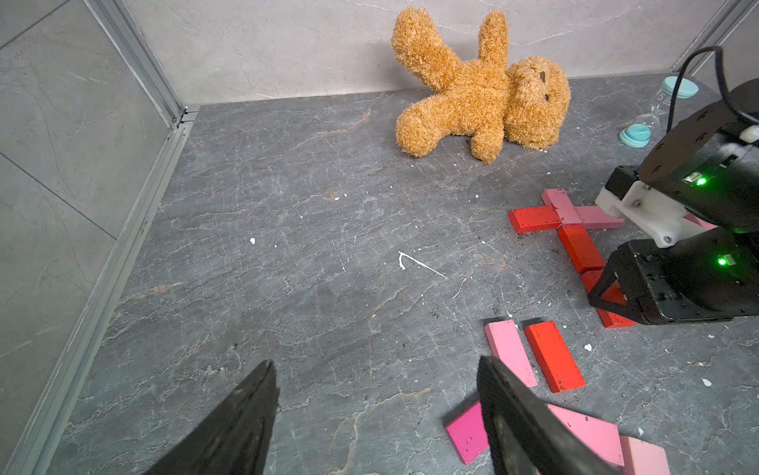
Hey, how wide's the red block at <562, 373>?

roughly 3.4 centimetres

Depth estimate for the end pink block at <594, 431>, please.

The camera is 23.6 centimetres from the end pink block at <594, 431>.

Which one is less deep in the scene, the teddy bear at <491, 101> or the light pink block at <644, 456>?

Should be the light pink block.

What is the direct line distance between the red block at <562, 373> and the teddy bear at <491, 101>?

Best guess: 36.5 centimetres.

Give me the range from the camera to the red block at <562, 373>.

About 26.1 centimetres.

